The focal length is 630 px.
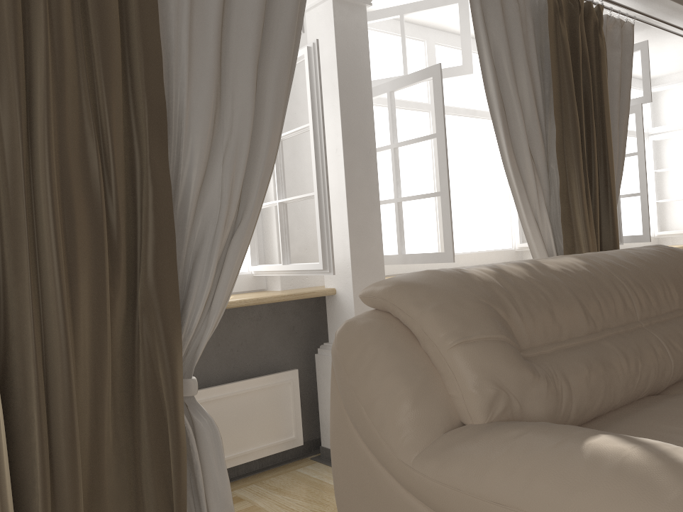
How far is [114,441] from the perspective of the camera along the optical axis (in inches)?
68.5

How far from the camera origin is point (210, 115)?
6.39 feet

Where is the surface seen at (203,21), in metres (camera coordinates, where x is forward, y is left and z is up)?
(1.96, 0.43, 0.73)

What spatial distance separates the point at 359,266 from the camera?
2.81 metres

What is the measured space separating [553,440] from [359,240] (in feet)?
5.38

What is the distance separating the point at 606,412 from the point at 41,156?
1672 millimetres

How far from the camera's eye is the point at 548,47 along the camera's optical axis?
3.19m

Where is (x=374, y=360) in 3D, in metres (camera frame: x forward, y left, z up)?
(1.60, -0.08, -0.27)

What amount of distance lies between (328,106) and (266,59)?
712 mm

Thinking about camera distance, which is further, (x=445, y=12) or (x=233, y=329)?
(x=445, y=12)

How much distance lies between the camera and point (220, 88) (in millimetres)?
2013

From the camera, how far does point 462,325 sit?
1.56 metres

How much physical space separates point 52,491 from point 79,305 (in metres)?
0.46

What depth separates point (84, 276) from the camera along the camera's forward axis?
1.64 meters

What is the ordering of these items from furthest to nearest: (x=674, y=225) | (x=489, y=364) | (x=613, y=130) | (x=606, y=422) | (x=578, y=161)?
(x=674, y=225) > (x=613, y=130) > (x=578, y=161) > (x=606, y=422) > (x=489, y=364)

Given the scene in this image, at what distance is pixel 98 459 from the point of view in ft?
5.46

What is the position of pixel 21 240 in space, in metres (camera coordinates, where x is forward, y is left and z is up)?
(1.55, 0.79, 0.04)

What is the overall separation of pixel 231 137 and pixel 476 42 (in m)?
1.39

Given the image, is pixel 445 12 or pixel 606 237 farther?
pixel 445 12

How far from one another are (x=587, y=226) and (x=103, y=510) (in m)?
2.44

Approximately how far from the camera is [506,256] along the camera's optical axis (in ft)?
14.0

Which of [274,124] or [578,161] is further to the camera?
[578,161]

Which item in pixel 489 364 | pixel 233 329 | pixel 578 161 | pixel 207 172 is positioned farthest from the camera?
pixel 578 161
